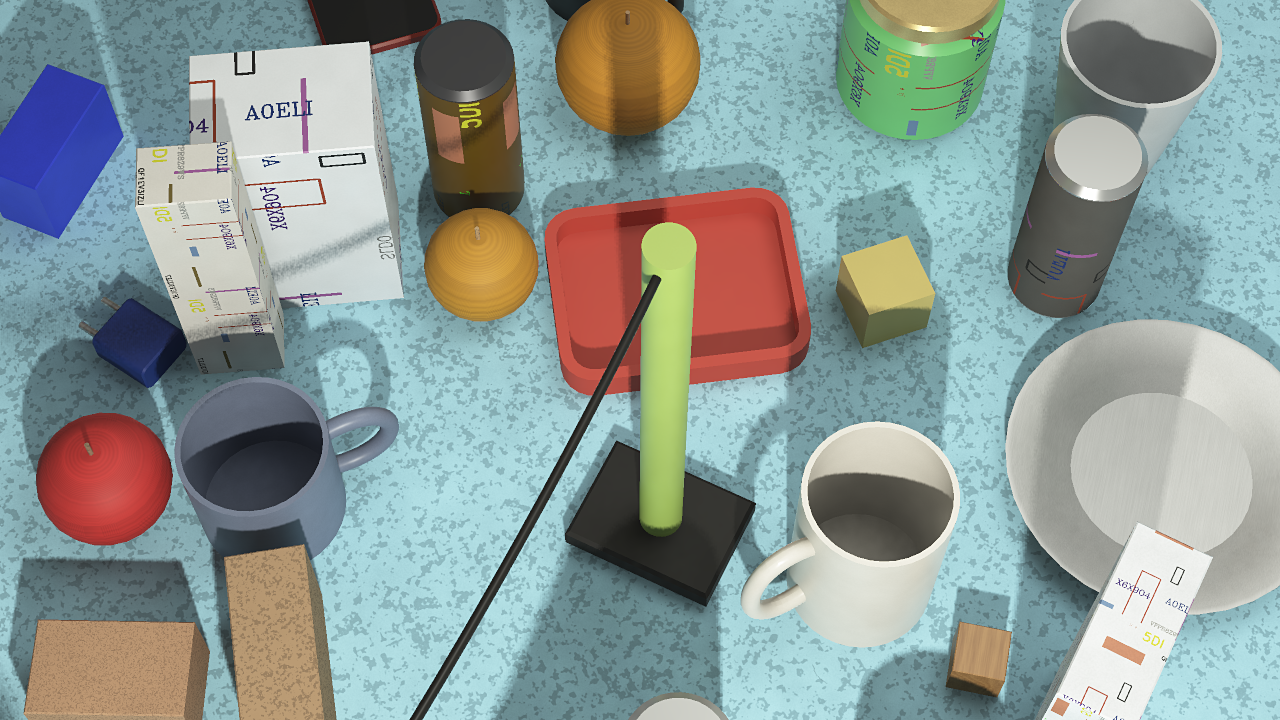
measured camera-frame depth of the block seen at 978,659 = 109.5 centimetres.
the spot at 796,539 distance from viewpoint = 107.9 centimetres.
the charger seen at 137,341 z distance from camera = 118.2 centimetres.
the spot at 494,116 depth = 114.6 centimetres.
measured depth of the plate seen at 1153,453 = 117.3 centimetres.
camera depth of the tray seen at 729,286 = 122.1 centimetres.
